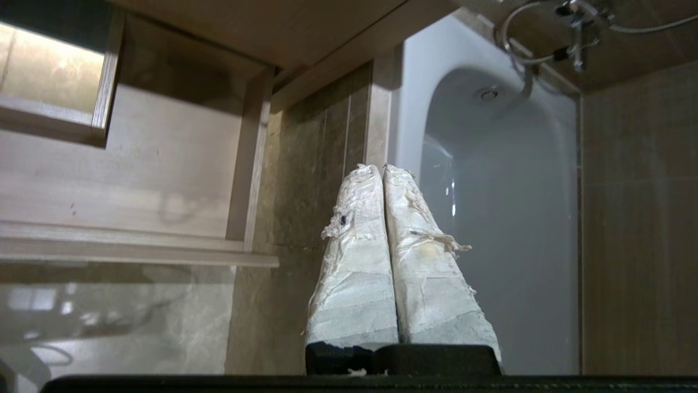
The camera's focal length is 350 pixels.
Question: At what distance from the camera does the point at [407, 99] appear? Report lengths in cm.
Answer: I'd say 67.1 centimetres.

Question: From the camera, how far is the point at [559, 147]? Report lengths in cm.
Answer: Approximately 99.7 centimetres.

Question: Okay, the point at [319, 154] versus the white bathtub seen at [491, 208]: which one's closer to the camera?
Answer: The point at [319, 154], I think.

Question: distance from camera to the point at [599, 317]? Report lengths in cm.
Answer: The depth is 95.8 centimetres.

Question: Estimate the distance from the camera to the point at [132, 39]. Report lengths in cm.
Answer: Estimated at 63.2 centimetres.

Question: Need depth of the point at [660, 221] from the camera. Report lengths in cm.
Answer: Roughly 88.5 centimetres.

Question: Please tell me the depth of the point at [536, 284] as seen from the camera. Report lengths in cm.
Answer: I'd estimate 95.0 centimetres.

